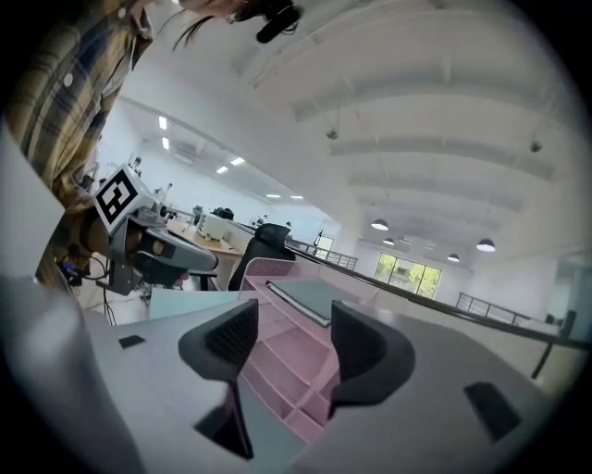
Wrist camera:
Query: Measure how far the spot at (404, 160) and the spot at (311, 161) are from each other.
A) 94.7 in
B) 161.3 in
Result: A)
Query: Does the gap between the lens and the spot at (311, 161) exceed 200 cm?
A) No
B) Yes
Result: B)
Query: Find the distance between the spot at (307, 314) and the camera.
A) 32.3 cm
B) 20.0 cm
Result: B)
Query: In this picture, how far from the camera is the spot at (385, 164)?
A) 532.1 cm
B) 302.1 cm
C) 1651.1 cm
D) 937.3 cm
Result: B)
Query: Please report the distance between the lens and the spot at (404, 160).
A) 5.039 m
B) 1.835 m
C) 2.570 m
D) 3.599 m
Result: C)
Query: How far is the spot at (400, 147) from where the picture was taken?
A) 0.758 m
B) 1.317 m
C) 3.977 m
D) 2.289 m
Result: D)
